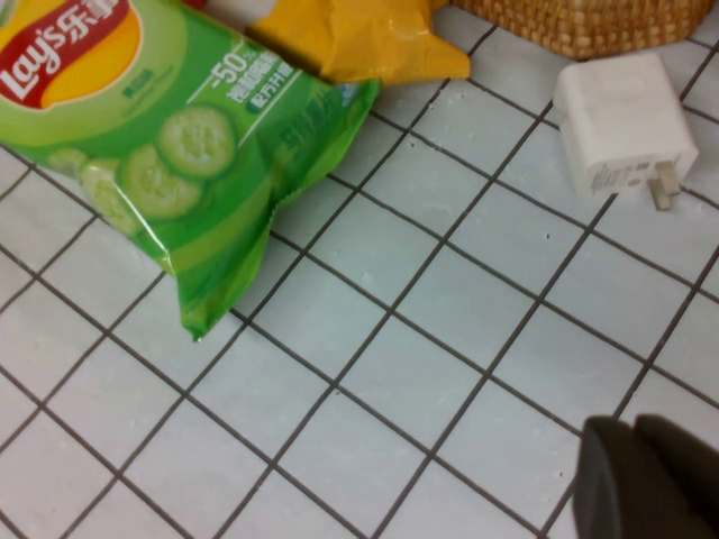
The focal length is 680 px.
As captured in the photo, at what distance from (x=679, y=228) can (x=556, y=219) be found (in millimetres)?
51

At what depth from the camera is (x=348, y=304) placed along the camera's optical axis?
0.970ft

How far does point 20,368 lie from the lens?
29.9cm

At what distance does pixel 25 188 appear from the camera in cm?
33.8

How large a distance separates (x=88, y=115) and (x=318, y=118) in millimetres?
94

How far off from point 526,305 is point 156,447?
16.3 centimetres

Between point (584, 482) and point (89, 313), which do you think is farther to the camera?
point (89, 313)

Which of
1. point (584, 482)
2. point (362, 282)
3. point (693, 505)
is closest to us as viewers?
point (693, 505)

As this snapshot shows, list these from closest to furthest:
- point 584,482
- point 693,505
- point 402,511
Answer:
point 693,505, point 584,482, point 402,511

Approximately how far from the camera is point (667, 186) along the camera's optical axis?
292mm

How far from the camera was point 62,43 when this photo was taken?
296 millimetres

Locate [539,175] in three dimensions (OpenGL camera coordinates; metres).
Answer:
(0.084, 0.050, -0.313)

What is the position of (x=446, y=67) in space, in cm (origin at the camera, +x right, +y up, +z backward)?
(4.3, 10.3, -32.4)

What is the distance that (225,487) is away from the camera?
0.884 ft

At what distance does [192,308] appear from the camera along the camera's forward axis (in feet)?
0.877

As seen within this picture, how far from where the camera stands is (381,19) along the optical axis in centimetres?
30.6

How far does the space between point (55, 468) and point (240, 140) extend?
0.153 m

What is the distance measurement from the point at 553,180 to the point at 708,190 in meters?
0.066

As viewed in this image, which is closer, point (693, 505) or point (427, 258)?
point (693, 505)

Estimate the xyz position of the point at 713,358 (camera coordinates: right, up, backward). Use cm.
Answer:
(14.1, -2.9, -27.2)

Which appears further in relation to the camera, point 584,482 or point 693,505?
point 584,482

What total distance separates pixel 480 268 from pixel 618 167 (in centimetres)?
7.0

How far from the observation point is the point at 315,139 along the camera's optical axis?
291 millimetres
